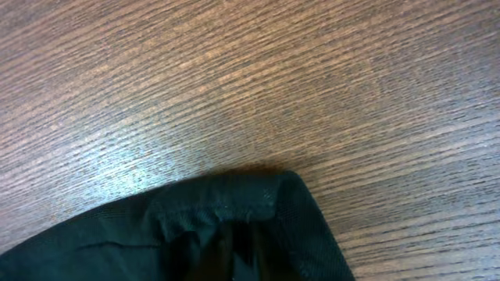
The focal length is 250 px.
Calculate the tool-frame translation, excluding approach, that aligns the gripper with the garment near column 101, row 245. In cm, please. left: 6.9 centimetres, then down: 2.4 centimetres
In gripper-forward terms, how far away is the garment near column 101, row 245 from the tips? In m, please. about 0.015 metres
